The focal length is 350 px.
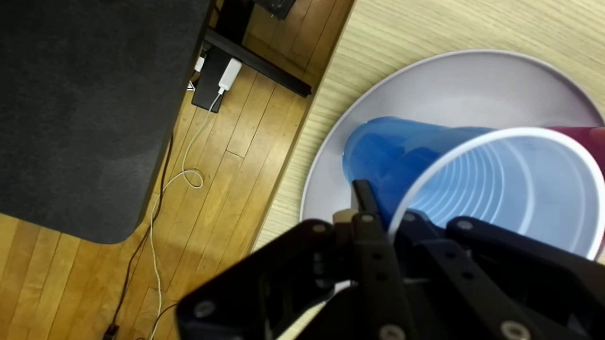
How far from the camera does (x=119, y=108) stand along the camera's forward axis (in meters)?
0.208

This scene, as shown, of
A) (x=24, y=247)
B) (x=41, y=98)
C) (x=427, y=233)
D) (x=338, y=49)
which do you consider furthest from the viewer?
(x=24, y=247)

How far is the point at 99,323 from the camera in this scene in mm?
1029

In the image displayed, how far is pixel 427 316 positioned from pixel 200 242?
1.036m

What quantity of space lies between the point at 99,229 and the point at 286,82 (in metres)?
0.667

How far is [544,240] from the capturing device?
168 mm

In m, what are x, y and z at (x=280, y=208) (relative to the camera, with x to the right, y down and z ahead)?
(-0.020, 0.031, 0.280)

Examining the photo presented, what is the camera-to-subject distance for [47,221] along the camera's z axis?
22.1 centimetres

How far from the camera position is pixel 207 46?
83.1 centimetres

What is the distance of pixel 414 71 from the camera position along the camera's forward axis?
0.849 feet

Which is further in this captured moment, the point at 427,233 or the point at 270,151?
the point at 270,151

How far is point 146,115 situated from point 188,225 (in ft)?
2.898

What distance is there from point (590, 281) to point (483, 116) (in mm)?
202

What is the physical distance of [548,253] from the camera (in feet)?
0.341

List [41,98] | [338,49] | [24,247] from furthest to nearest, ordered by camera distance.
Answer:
[24,247] → [338,49] → [41,98]

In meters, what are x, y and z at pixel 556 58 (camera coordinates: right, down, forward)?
(0.194, -0.087, 0.268)

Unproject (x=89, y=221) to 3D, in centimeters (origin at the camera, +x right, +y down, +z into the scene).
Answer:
(-13.9, 3.3, 22.3)

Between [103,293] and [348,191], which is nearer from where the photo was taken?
[348,191]

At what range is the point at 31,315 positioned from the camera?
100.6 cm

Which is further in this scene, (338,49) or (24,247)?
(24,247)

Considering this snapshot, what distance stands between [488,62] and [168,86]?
0.227 m

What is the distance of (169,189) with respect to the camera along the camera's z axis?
100.4 cm

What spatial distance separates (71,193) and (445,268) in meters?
0.223
